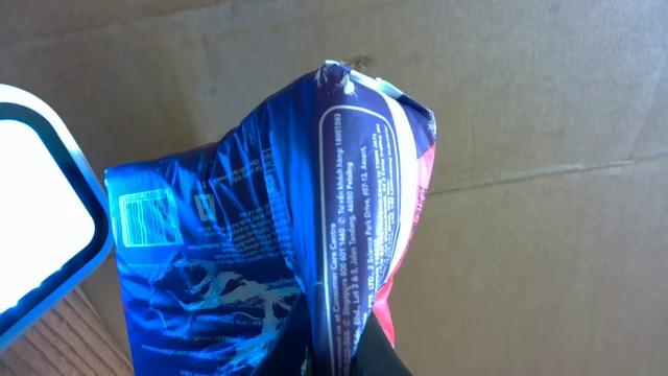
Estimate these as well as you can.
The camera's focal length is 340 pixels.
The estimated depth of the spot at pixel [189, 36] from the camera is 20 centimetres.
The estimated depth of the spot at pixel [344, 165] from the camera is 7 centimetres.
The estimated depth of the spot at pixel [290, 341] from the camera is 7 centimetres.
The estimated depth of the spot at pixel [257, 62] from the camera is 21 centimetres.
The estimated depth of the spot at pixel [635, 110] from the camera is 22 centimetres.
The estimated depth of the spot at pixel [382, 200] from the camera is 7 centimetres.
